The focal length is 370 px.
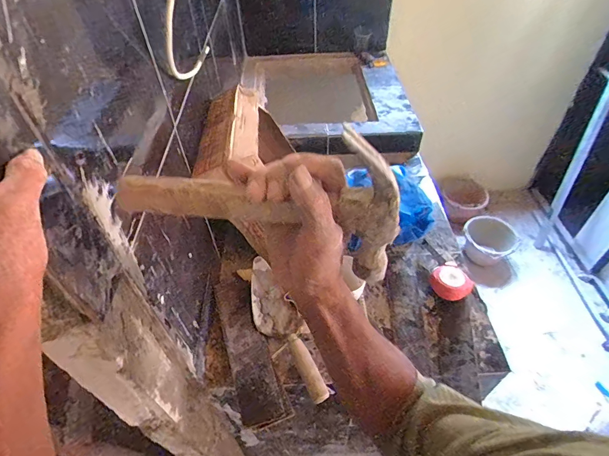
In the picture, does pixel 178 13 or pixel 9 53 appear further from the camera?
pixel 178 13

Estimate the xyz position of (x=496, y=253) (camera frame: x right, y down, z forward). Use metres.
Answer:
(0.965, 0.128, 1.857)

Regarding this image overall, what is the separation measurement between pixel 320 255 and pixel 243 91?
0.686 m

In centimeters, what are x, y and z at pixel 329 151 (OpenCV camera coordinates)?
(8.2, -25.4, 123.0)

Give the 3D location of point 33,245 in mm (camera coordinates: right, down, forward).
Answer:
(-181, 12, 248)

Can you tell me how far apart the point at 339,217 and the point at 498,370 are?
25.22 inches

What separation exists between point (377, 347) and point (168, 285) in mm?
338

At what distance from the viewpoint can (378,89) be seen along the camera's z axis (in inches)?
55.55

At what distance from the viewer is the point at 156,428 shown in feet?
2.079

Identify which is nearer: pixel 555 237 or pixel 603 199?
pixel 603 199

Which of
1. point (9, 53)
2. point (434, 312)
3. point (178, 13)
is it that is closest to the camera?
point (9, 53)

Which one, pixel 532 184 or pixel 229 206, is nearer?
pixel 229 206

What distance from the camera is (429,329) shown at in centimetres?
79.5

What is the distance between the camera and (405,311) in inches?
32.43

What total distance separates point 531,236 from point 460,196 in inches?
19.87

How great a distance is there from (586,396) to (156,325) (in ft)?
5.715

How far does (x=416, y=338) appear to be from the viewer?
77.9 centimetres

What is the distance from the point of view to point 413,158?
1.229 m

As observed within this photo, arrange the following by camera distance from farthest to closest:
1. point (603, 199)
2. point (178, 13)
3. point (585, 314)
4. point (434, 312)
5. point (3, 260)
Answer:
point (603, 199) → point (585, 314) → point (434, 312) → point (178, 13) → point (3, 260)

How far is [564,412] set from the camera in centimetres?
147.2

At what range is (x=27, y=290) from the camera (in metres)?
0.237

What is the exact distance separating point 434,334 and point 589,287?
65.26 inches

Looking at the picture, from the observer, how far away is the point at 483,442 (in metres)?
0.308
